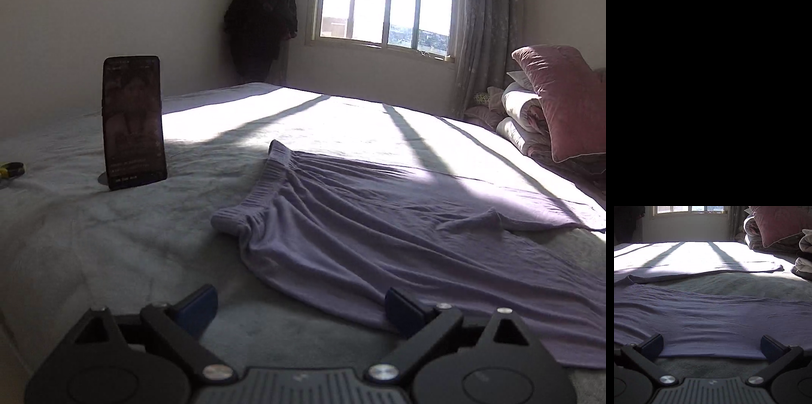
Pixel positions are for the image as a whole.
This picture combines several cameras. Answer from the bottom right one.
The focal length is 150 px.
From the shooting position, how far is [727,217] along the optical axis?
2.33 m

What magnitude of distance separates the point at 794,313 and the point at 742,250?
797mm

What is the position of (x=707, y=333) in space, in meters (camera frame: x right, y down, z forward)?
(-0.006, 0.030, 0.161)

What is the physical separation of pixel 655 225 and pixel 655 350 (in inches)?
113.09

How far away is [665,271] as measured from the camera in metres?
0.40

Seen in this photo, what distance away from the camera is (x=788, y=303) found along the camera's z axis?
0.23 meters

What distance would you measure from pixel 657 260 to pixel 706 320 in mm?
490

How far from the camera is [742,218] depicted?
2173 mm

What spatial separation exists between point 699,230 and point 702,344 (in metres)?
2.68

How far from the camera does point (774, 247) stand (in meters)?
0.97

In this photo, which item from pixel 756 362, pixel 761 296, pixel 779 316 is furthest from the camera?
pixel 761 296

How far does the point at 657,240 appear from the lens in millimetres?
2466

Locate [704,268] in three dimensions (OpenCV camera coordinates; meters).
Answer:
(-0.024, -0.109, 0.442)

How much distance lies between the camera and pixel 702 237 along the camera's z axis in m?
2.48

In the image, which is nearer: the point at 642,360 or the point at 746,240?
the point at 642,360

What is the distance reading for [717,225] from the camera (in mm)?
2404

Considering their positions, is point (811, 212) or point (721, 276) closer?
point (721, 276)
